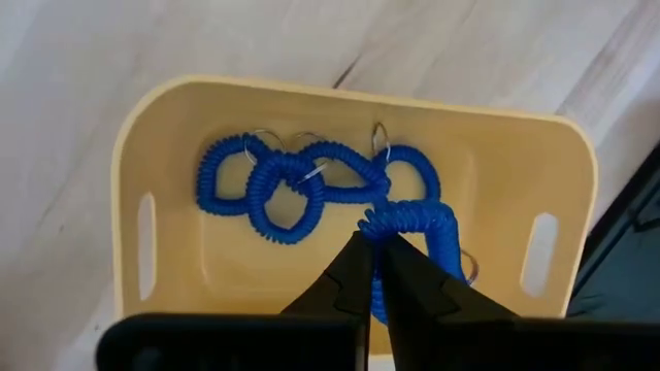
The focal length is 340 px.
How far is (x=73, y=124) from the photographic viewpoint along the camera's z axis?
0.596 feet

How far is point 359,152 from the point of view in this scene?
0.683ft

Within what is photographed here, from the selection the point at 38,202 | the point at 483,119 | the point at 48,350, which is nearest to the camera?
the point at 483,119

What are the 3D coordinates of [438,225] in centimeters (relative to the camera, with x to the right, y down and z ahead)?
(3.4, 1.1, 10.7)

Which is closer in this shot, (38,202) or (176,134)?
(176,134)

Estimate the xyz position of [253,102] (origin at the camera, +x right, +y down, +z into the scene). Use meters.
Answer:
(-0.042, -0.046, 0.175)

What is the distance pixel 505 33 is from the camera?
21.4 centimetres

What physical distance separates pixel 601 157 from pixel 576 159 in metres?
0.13

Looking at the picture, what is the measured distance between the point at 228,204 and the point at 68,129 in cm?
9.5

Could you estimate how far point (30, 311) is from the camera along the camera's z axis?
0.20 metres

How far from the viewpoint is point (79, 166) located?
0.613 ft

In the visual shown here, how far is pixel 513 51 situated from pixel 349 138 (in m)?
0.12

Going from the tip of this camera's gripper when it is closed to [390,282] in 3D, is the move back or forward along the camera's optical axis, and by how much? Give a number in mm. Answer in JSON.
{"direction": "back", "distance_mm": 38}

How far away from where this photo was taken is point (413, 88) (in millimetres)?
211

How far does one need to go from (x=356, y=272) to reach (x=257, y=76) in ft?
0.50

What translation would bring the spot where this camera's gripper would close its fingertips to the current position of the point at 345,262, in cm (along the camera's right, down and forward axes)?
(-0.7, -0.2, -3.0)

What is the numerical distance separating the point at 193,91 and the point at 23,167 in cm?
13.4

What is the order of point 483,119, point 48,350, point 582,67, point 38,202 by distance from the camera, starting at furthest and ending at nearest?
point 582,67 > point 48,350 > point 38,202 > point 483,119

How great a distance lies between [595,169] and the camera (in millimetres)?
151

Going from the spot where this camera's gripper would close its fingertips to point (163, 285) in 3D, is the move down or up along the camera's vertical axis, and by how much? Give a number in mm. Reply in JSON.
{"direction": "down", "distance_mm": 28}

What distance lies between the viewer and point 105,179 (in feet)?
0.63

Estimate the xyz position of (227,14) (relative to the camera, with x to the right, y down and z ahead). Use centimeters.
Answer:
(-5.8, -9.7, 18.3)

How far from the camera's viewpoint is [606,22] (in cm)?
22.6

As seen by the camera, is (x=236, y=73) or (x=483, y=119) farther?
(x=236, y=73)

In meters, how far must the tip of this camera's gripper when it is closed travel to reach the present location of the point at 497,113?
0.08

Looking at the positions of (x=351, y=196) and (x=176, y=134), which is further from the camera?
(x=351, y=196)

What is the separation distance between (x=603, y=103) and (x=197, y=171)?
0.28 m
